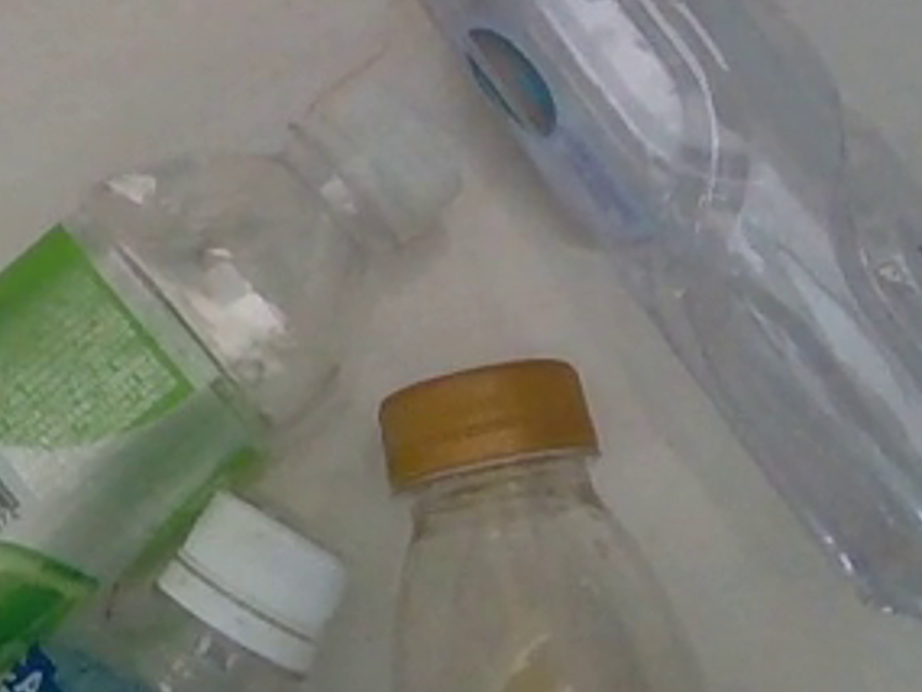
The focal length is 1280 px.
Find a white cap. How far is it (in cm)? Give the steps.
Location: (244, 577)
Edge pixels: (189, 540), (324, 622)
Apparent size = √((324 − 189)² + (622 − 540)²) = 158 px
Actual size ≈ 2.8 cm
Depth = focal length × actual size ÷ apparent size = 1280 × 2.8 ÷ 158 = 22.7 cm
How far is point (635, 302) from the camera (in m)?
0.27
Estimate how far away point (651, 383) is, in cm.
26.9
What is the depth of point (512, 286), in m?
0.28
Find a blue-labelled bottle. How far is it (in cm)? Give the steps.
Location: (839, 318)
Edge pixels: (623, 275), (840, 102)
Apparent size = √((840 − 623)² + (275 − 102)²) = 278 px
Actual size ≈ 5.1 cm
Depth = focal length × actual size ÷ apparent size = 1280 × 5.1 ÷ 278 = 23.5 cm
